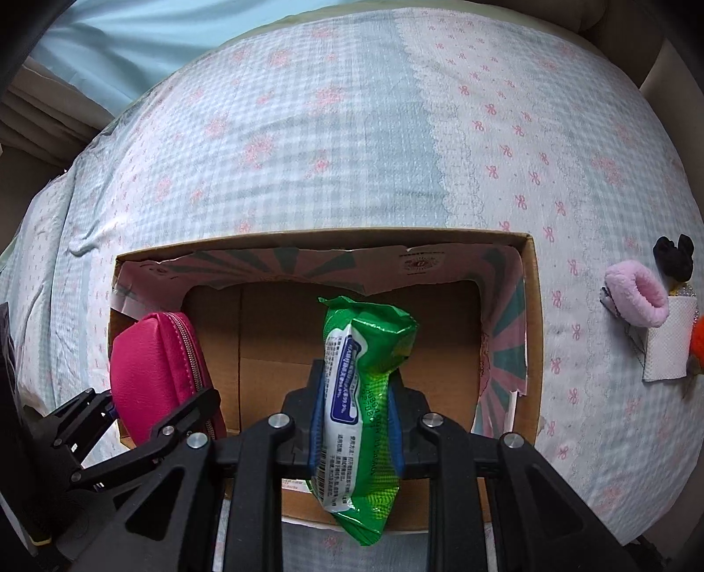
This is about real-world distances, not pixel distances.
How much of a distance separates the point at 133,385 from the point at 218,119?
0.367 metres

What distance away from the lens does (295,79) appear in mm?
273

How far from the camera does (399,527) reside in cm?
17.5

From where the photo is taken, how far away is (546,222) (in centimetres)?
20.2

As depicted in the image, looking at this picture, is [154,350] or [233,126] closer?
[154,350]

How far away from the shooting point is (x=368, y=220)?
0.771 ft

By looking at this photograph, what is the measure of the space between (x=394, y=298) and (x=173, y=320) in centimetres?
16.4

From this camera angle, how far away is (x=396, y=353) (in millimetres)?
104

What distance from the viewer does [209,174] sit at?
11.00 inches

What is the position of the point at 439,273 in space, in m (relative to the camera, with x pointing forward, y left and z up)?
(0.183, -0.060, 0.020)

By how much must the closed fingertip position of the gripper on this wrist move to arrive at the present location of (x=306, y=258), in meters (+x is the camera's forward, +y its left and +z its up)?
(0.031, 0.030, 0.062)

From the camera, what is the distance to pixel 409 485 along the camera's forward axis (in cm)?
19.5

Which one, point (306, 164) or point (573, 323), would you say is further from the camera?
point (306, 164)

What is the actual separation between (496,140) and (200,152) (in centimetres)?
37.3

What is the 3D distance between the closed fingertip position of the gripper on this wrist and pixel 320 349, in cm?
10.3

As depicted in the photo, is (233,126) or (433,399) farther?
(233,126)

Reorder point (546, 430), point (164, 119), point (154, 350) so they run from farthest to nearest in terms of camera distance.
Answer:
point (164, 119), point (546, 430), point (154, 350)

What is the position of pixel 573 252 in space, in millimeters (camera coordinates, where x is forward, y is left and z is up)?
(193, -212, 47)

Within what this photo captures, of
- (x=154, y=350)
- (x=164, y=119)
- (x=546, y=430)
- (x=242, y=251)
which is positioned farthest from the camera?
(x=164, y=119)

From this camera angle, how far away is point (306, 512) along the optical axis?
12.4 cm

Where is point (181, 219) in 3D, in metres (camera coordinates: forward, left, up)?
(0.281, 0.220, 0.104)

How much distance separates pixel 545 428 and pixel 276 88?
51.1cm

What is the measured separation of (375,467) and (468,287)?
0.523 ft

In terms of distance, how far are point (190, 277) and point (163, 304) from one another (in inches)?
1.96

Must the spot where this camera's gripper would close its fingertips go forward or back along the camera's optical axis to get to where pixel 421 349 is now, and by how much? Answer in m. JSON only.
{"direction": "forward", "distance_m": 0.081}

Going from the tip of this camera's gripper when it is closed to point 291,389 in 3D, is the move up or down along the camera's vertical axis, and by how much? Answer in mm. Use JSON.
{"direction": "down", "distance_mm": 42}

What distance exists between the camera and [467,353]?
7.95 inches
